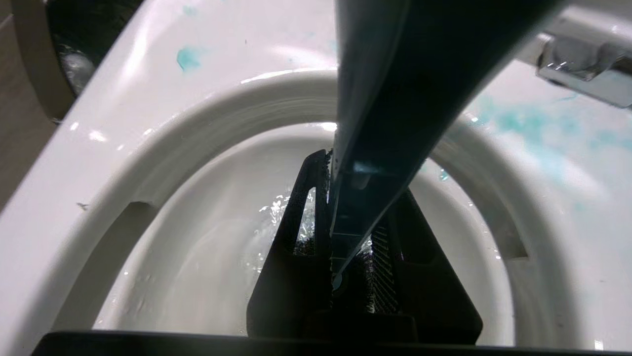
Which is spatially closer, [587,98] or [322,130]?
[587,98]

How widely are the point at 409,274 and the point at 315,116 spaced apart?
0.635 ft

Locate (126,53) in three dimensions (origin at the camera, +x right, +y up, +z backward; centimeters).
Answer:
(-12.6, 8.2, -20.6)

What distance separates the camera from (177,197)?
253 mm

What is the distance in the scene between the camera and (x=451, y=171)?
0.823ft

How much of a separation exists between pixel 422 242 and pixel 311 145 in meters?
0.194

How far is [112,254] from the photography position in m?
0.218

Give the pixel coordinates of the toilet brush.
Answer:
[395,99]

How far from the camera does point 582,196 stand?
7.16 inches

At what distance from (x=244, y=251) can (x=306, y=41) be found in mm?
174

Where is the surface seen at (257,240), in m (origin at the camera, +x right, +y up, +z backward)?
(-0.052, -0.054, -0.274)

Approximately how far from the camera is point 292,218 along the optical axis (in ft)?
0.309

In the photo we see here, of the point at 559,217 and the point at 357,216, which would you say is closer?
the point at 357,216

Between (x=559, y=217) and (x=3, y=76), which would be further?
(x=3, y=76)

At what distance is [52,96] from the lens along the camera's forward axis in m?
0.335

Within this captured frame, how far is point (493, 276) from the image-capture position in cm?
23.8

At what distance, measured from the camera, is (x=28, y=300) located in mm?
166

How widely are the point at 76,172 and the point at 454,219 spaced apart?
0.871 feet
